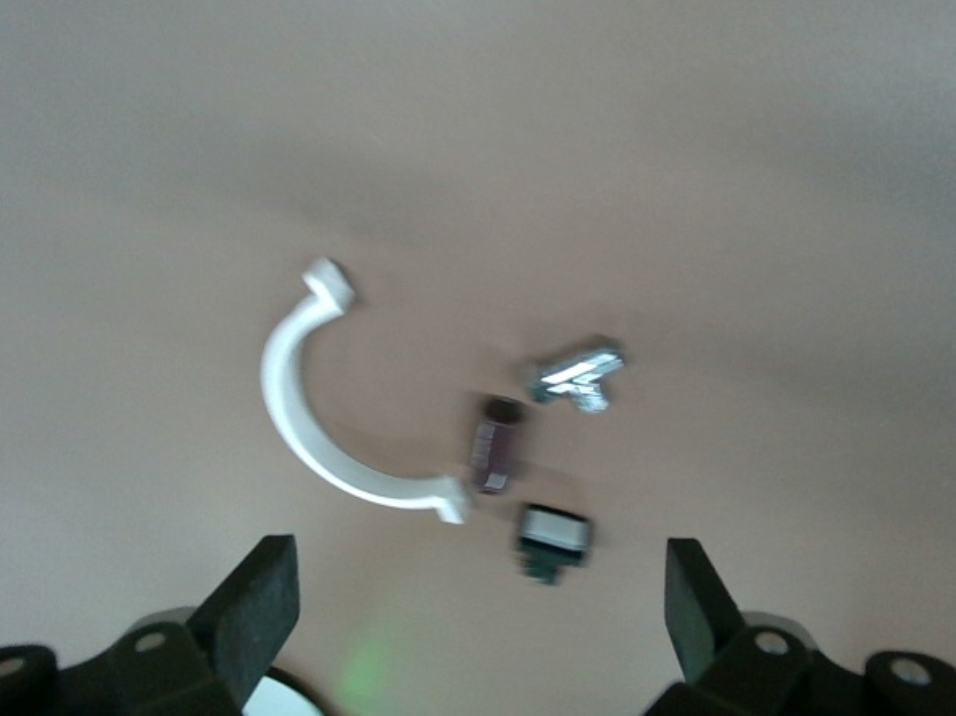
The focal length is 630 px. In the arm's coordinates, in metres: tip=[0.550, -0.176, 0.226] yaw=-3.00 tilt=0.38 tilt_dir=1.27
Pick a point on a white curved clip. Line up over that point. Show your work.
White curved clip: at (442, 494)
Spot straight below the gripper: (566, 281)
Gap right in the picture ≈ -0.083 m
Gap up in the picture ≈ -0.157 m
Picture right, in the arm's axes = (cos(yaw), sin(yaw)) = (cos(-3.00), sin(-3.00)) = (-0.990, -0.141)
Picture up, in the arm's axes = (-sin(yaw), cos(yaw)) = (0.141, -0.990)
Move = gap right × picture right + gap up × picture up = -0.083 × (-0.990, -0.141) + (-0.157) × (0.141, -0.990) = (0.060, 0.167) m
Target = tip + move = (0.550, -0.176) + (0.060, 0.167) = (0.610, -0.009) m
Length of the move = √(0.060² + 0.167²) = 0.177 m
Already lined up (within 0.02 m)? 0.177 ≥ 0.02, so no
